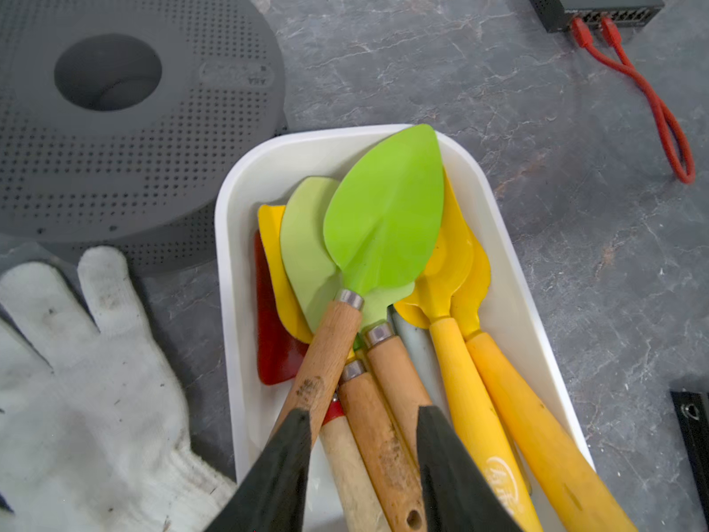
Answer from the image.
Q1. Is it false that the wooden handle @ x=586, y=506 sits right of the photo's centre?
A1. No.

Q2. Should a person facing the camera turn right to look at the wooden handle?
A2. No.

